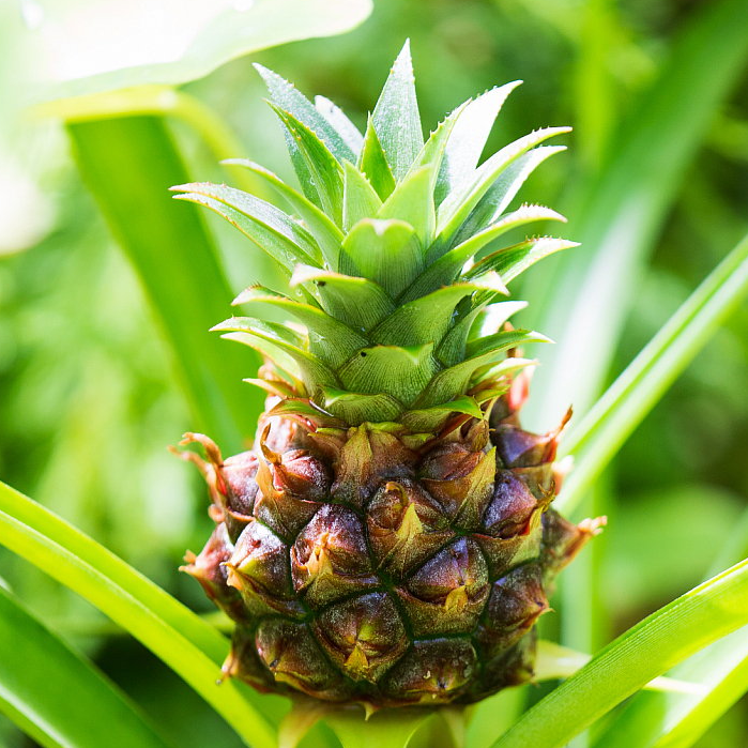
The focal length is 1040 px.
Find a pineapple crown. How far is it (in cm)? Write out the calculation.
Location: (386, 259)
Opposite edges: (377, 420), (407, 42)
Size in the image = √((407 − 377)² + (420 − 42)²) = 379 px
Actual size ≈ 8.3 cm
Distance from the camera = focal length × actual size / size in the image = 1040 × 8.3 / 379 = 22.8 cm
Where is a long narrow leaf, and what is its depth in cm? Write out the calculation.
Location: (169, 263)
Opposite edges: (110, 119), (241, 441)
Size in the image = √((241 − 110)² + (441 − 119)²) = 348 px
Actual size ≈ 10.3 cm
Distance from the camera = focal length × actual size / size in the image = 1040 × 10.3 / 348 = 30.8 cm
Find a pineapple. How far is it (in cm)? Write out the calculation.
Location: (387, 415)
Opposite edges: (382, 705), (405, 49)
Size in the image = √((405 − 382)² + (705 − 49)²) = 656 px
Actual size ≈ 14.3 cm
Distance from the camera = focal length × actual size / size in the image = 1040 × 14.3 / 656 = 22.7 cm
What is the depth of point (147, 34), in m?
0.278
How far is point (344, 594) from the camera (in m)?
0.220
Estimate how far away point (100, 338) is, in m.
0.449
